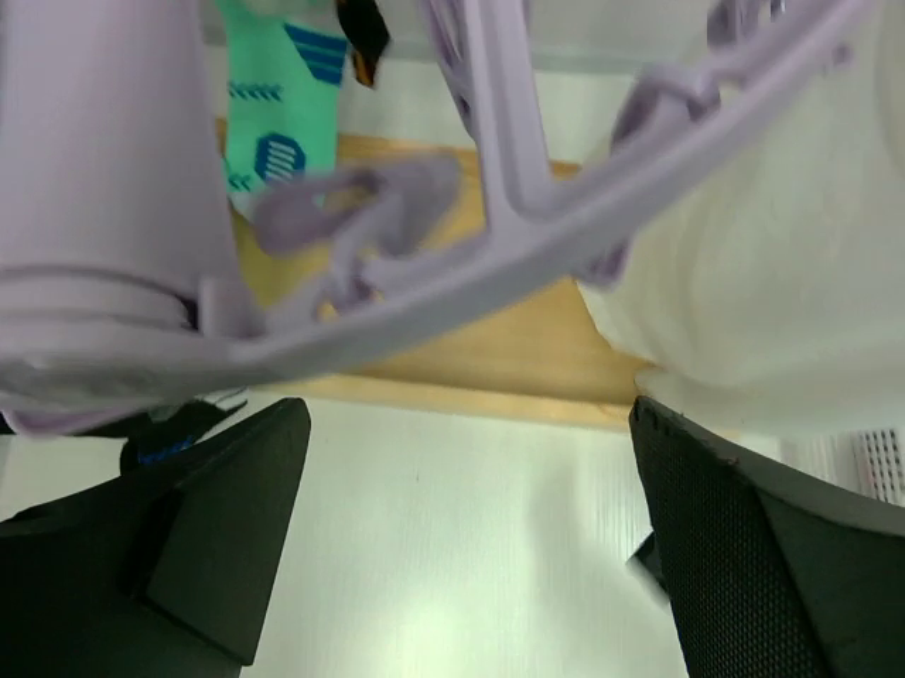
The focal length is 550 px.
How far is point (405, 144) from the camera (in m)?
0.499
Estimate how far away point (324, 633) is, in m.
0.450
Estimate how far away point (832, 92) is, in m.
0.248
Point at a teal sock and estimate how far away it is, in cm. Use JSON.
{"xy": [276, 127], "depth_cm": 47.5}
